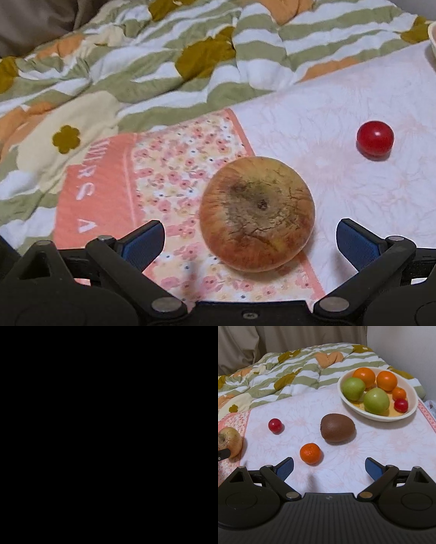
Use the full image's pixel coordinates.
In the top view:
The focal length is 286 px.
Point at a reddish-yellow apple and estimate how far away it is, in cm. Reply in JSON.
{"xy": [257, 214], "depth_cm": 15.1}
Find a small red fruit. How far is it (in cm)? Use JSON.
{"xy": [374, 138], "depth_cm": 22.0}
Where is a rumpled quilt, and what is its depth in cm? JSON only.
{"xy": [137, 46], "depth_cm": 69.6}
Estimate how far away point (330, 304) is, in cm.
6.1
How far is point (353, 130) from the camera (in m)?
0.252
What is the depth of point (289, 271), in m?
0.183
